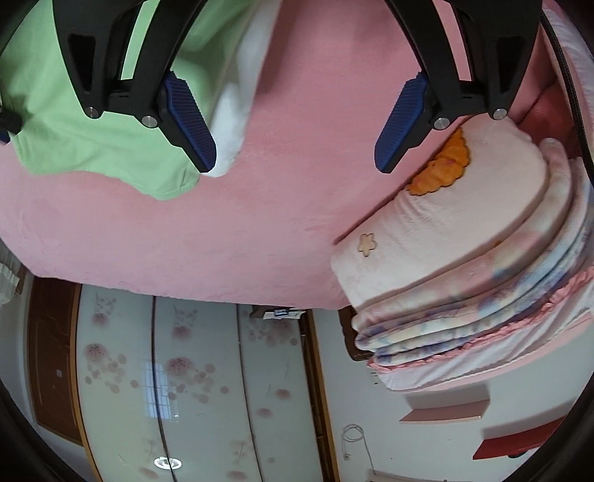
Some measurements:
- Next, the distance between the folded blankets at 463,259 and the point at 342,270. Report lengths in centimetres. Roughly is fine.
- 33 cm
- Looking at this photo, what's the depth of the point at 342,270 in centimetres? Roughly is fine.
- 62 cm
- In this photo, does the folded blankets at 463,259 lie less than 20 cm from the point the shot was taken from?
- no
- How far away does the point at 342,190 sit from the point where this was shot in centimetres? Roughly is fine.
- 50 cm
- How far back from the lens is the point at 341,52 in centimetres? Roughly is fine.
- 25 cm
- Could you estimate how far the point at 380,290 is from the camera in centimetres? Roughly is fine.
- 52 cm
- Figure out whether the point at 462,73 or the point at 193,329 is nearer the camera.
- the point at 462,73
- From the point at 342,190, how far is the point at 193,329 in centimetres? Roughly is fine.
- 162 cm
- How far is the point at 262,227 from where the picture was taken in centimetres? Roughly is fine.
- 60 cm
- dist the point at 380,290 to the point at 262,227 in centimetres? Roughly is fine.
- 34 cm
